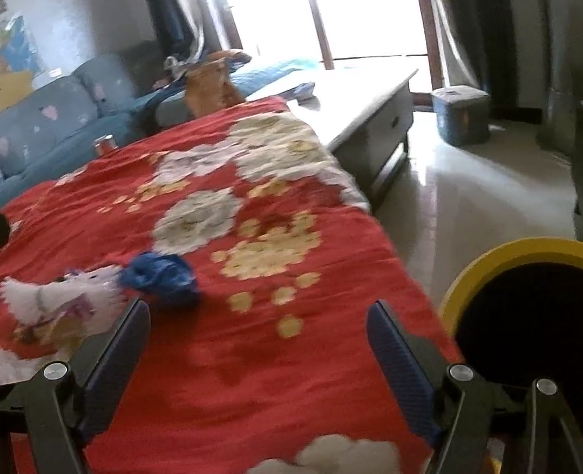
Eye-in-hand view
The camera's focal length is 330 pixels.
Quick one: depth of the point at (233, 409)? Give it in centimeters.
17.7
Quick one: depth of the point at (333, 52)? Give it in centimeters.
219.6
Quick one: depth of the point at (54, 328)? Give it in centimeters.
19.5
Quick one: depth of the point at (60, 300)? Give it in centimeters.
20.3
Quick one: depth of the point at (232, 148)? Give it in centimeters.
50.7
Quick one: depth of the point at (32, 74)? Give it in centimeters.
192.0
